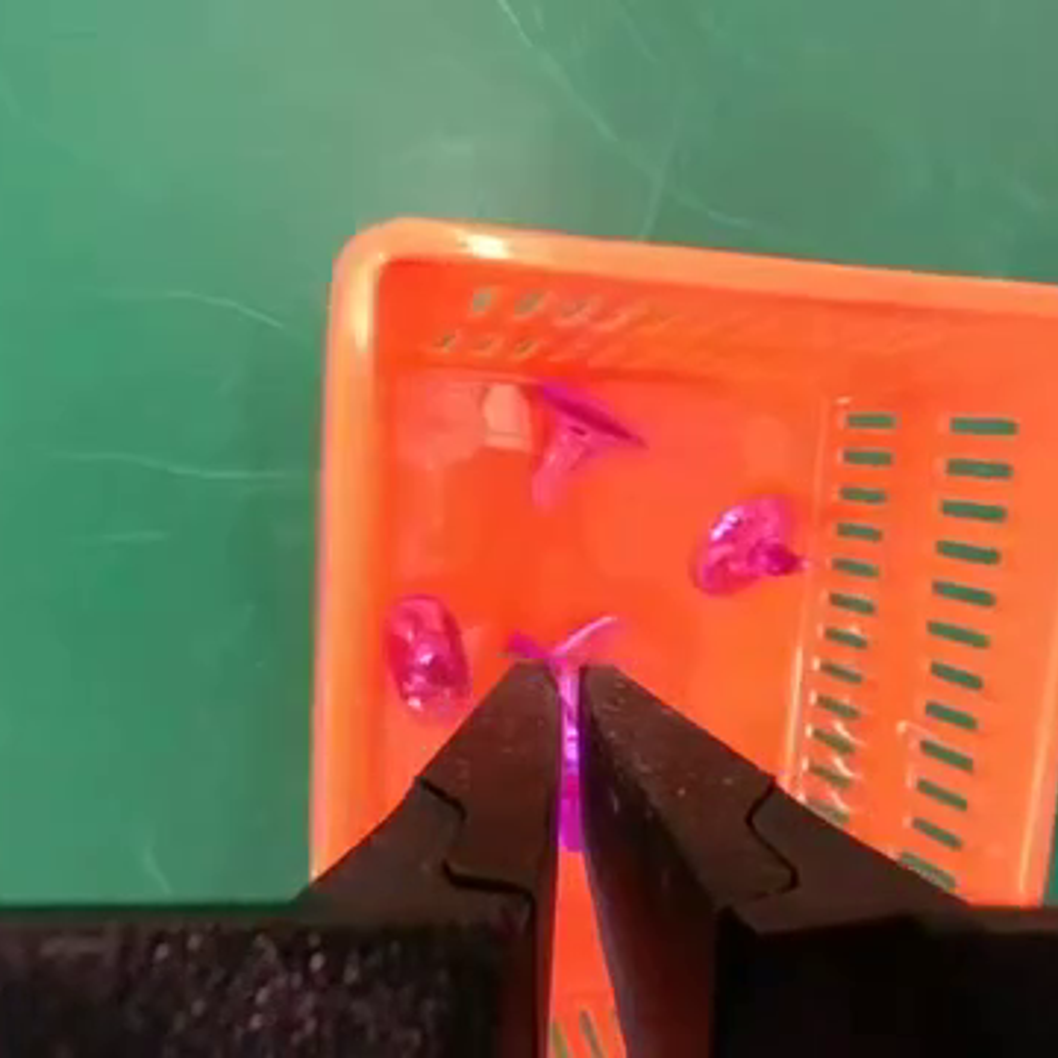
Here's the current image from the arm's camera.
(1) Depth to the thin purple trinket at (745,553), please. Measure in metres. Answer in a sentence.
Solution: Its depth is about 0.185 metres.
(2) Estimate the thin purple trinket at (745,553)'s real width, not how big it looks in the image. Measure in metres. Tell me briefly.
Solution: Roughly 0.020 metres.
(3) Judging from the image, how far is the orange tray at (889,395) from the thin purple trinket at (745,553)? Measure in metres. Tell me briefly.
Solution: Approximately 0.039 metres.
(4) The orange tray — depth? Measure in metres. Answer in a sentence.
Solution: I'd estimate 0.170 metres.
